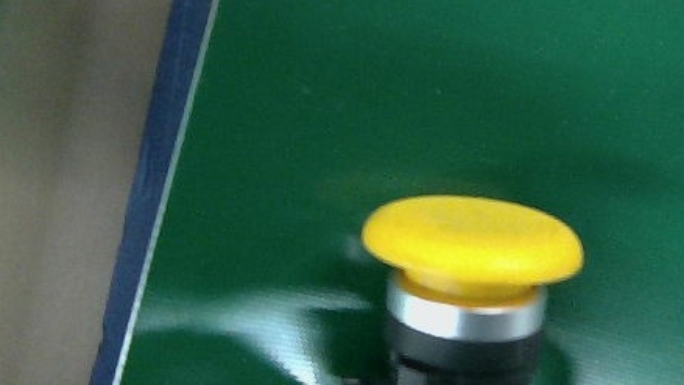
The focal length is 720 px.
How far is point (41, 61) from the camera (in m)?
0.189
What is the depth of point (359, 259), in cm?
14.4
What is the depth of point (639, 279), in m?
0.154
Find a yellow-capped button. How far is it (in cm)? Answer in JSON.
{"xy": [482, 250], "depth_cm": 12.1}
